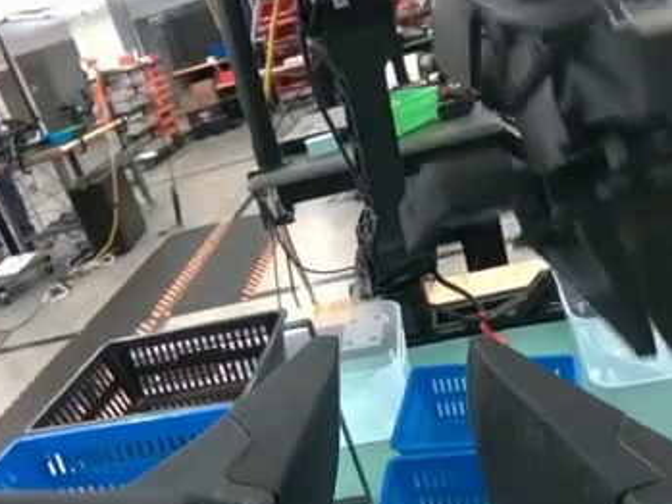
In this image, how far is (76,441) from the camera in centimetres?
37.2

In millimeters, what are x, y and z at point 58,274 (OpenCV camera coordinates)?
(-1923, 154, 4351)

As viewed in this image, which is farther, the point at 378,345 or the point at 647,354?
the point at 378,345

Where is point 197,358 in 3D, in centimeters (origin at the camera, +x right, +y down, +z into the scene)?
(-10.5, 8.1, 47.5)

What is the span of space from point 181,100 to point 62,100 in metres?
0.930

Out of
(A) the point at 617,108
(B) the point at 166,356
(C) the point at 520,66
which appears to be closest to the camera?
(A) the point at 617,108

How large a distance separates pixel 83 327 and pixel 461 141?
2813mm

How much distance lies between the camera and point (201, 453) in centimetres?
6.5

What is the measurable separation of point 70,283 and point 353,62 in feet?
12.925

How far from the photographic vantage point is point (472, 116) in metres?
1.122

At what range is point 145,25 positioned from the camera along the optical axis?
499.4 cm

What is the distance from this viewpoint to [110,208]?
177.10 inches

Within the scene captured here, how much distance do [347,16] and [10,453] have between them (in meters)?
0.422

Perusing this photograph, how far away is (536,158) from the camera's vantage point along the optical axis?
27.9 cm

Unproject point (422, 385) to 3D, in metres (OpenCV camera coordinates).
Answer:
(0.082, 0.127, 0.589)

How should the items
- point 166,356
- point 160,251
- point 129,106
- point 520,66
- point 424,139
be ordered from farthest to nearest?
point 129,106, point 160,251, point 424,139, point 166,356, point 520,66

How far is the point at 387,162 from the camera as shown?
628 millimetres

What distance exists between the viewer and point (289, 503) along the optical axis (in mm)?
62

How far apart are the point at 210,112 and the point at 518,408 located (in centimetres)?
559.0

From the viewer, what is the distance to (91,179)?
4455 mm

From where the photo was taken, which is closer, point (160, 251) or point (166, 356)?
point (166, 356)

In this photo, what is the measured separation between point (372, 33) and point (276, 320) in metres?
0.279

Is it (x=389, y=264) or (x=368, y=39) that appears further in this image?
(x=389, y=264)
